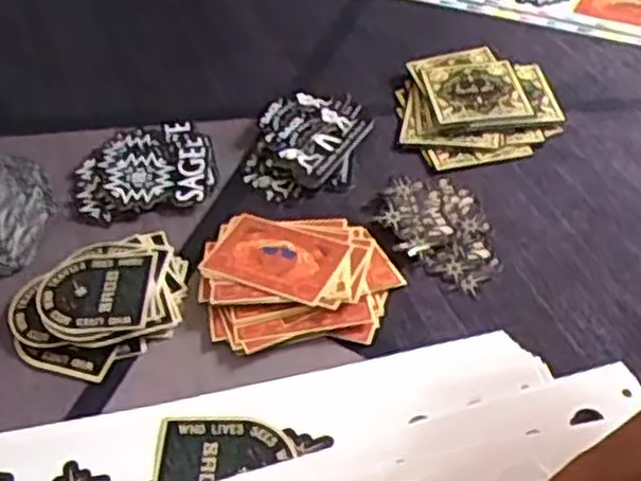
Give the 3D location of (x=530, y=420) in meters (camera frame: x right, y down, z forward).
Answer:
(0.100, 0.086, 0.395)

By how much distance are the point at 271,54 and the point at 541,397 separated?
37.4 cm

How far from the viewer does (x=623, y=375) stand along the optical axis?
41.2 centimetres

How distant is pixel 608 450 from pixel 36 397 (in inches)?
11.67

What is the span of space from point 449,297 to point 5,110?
0.38m

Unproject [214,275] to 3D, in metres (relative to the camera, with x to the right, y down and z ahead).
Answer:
(-0.063, 0.021, 0.483)

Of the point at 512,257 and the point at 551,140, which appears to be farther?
the point at 551,140

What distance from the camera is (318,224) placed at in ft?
1.67

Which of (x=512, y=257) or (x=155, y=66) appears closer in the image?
(x=512, y=257)

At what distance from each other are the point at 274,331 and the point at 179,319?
5.8 centimetres

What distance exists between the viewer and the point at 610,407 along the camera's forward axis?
40.1cm

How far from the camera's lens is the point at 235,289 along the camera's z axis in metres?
0.47

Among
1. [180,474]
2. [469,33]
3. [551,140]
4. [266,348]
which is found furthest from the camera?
[469,33]

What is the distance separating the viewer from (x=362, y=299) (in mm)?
467

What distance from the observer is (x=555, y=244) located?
499 mm

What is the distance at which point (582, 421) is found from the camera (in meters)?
0.39

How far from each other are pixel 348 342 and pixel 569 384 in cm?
11.9

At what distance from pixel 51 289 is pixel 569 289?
30.4 centimetres

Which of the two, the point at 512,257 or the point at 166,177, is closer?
the point at 512,257

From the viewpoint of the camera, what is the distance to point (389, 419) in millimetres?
397

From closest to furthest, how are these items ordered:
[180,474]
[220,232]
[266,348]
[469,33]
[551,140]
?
[180,474] < [266,348] < [220,232] < [551,140] < [469,33]

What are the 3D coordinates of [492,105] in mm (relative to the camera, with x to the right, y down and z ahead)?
(121, -95, 581)

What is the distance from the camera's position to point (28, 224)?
527 mm
